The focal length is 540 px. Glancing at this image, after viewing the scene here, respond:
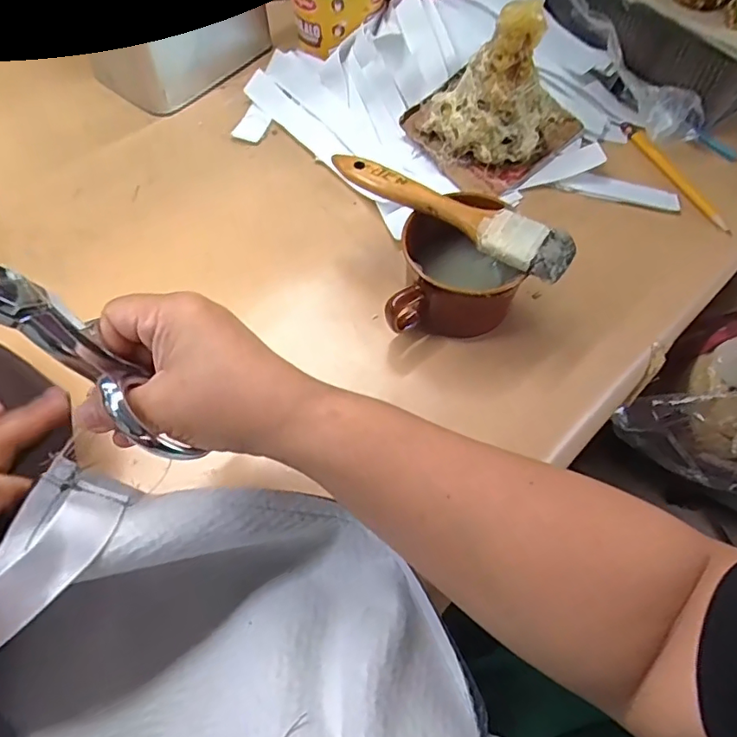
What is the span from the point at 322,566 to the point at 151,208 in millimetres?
319

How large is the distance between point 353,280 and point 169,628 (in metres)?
0.263

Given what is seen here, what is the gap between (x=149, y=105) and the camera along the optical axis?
494mm

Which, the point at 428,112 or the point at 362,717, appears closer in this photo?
the point at 362,717

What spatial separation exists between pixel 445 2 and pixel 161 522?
0.517m

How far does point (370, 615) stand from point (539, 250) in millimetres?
233

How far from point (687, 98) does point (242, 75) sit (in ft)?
1.303

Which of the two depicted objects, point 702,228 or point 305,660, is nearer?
point 305,660

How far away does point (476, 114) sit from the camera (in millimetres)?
439

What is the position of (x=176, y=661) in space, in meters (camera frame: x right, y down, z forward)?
(-0.100, 0.153, 0.284)

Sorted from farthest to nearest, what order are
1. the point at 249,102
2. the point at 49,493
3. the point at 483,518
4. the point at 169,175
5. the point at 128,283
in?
the point at 249,102 > the point at 169,175 > the point at 128,283 > the point at 49,493 > the point at 483,518

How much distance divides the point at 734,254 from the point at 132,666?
1.725 ft

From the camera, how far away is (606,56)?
1.603ft

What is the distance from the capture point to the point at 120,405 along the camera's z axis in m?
0.228

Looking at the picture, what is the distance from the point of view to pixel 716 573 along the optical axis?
22.5cm

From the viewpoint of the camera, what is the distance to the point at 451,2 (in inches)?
20.21

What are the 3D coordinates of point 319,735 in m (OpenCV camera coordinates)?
(-0.022, 0.161, 0.240)

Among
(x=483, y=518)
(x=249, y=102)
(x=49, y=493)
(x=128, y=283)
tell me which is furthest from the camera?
(x=249, y=102)

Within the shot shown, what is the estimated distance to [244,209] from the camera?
1.476 feet

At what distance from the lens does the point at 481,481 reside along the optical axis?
0.233 meters

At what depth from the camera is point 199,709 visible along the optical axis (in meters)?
0.267

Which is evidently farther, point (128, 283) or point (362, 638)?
point (128, 283)

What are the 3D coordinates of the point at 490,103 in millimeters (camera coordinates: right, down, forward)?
(95, -208, 427)
